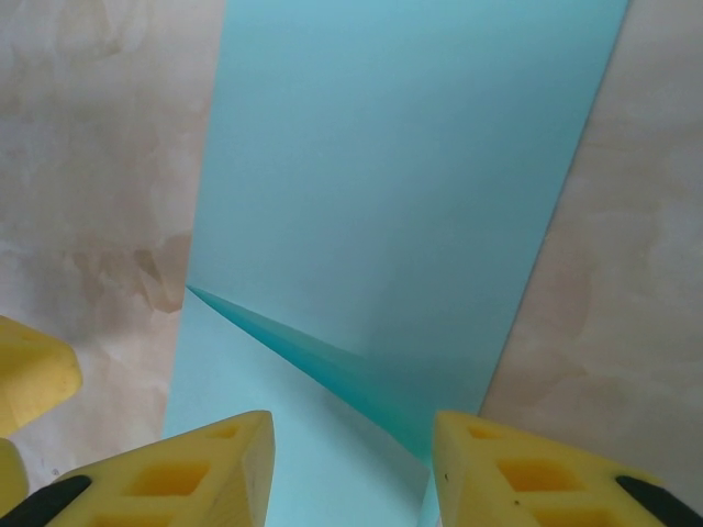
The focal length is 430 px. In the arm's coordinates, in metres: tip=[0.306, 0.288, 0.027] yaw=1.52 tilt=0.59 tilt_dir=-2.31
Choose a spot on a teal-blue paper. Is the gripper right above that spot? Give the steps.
Teal-blue paper: pixel (393, 139)
Spot straight below the gripper: (387, 401)
Gap right in the image ≈ 0.003 m
Gap up in the image ≈ 0.064 m
Image right, in the arm's axes = (cos(yaw), sin(yaw)) = (cos(1.52), sin(1.52)) = (0.051, 0.999)
Image up, in the arm's axes = (-sin(yaw), cos(yaw)) = (-0.999, 0.051)
Move = gap right × image right + gap up × image up = 0.003 × (0.051, 0.999) + 0.064 × (-0.999, 0.051) = (-0.064, 0.006) m
Target = tip + move = (0.306, 0.288) + (-0.064, 0.006) = (0.242, 0.294) m
Length of the move = √((-0.064)² + 0.006²) = 0.064 m
Lined up (within 0.02 m)? 0.064 ≥ 0.02, so no
